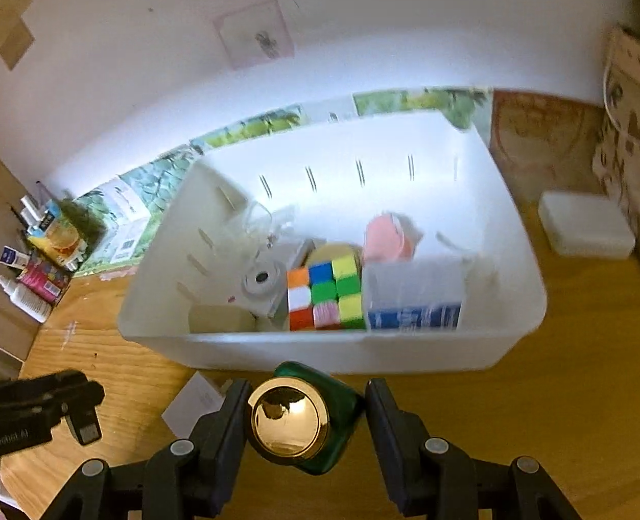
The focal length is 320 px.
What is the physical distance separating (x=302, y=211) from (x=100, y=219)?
42.9 centimetres

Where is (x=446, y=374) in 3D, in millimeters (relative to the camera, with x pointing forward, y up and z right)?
(217, -85, 98)

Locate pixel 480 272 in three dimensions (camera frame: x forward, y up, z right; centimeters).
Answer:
(26.1, -0.7, 14.5)

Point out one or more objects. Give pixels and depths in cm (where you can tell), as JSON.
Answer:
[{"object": "blue-labelled clear box", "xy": [416, 299]}, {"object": "gold cap", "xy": [289, 424], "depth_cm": 9.6}, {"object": "small white box", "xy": [584, 233]}, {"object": "colour cube", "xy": [326, 297], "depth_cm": 22.2}, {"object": "white bin", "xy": [357, 353], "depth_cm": 18.7}]

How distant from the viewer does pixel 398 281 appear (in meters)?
0.18

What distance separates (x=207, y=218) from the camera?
36.5cm

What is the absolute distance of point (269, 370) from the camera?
250mm

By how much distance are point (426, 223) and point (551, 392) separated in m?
0.20

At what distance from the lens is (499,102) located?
28.6 centimetres

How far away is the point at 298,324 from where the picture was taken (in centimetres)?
21.5

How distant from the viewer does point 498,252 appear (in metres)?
0.23

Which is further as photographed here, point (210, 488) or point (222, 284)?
point (222, 284)

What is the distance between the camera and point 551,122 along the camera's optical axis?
0.28m

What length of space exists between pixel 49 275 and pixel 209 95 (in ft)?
1.46

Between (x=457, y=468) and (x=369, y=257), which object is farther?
(x=369, y=257)

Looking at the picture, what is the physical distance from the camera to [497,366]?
208 mm

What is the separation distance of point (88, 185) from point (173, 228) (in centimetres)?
29.8

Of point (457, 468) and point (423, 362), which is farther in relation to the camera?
point (423, 362)
